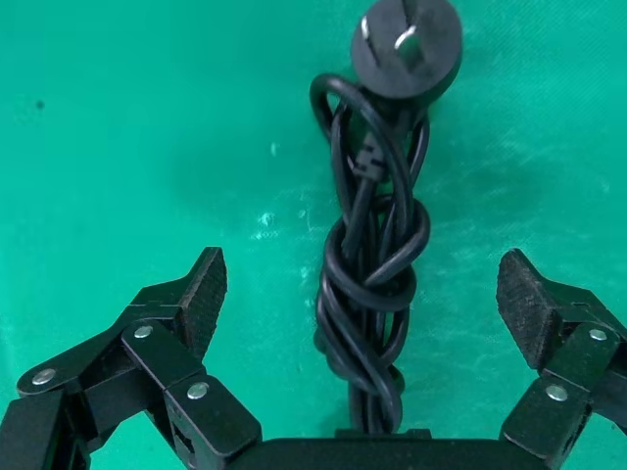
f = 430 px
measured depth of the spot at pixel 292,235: 7.3 inches
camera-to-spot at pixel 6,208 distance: 7.9 inches
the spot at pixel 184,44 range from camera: 6.9 inches
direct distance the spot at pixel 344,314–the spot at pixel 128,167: 4.5 inches
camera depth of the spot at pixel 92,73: 7.2 inches
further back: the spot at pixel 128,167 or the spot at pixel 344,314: the spot at pixel 128,167
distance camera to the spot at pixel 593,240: 6.7 inches
